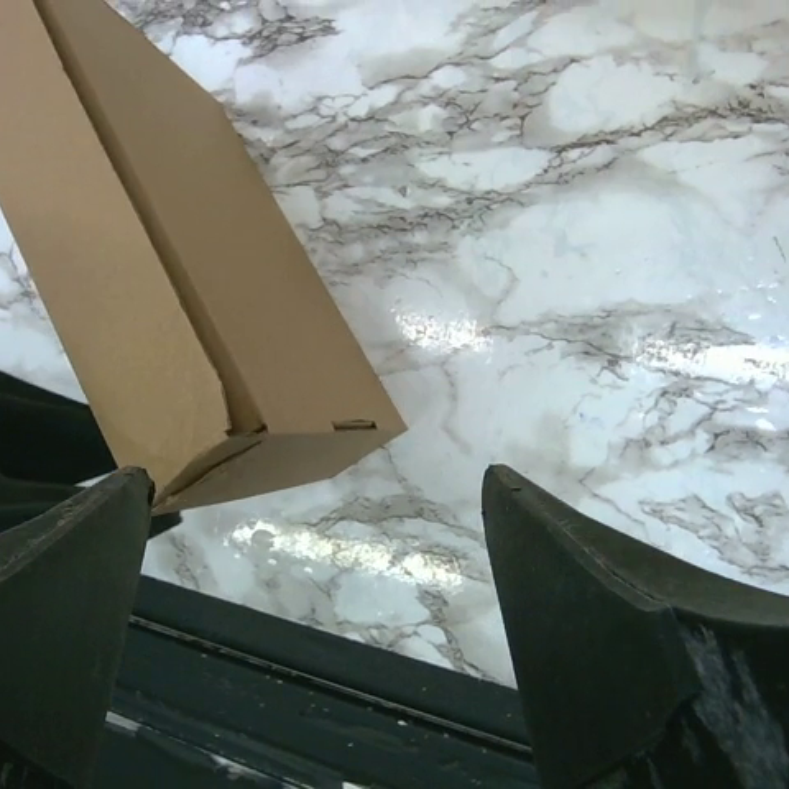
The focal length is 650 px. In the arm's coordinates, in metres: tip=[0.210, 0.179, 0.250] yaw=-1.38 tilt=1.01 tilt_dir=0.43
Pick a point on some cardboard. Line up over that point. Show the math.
Cardboard: at (227, 378)
Where the gripper would land: (477, 467)
Error right in the image ~ -0.054 m
Error up in the image ~ 0.033 m
Image right, in the arm's axes = (cos(yaw), sin(yaw)) = (cos(-1.38), sin(-1.38)) = (0.190, -0.982)
Image up, in the arm's axes = (-sin(yaw), cos(yaw)) = (0.982, 0.190)
Move = error right * image right + error up * image up = -0.054 * (0.190, -0.982) + 0.033 * (0.982, 0.190) = (0.022, 0.059) m
Target = tip + move = (0.210, 0.179) + (0.022, 0.059) = (0.232, 0.238) m
Distance to move = sqrt(0.022**2 + 0.059**2) = 0.063 m
Lined up before moving (within 0.02 m)? 0.063 >= 0.02, so no
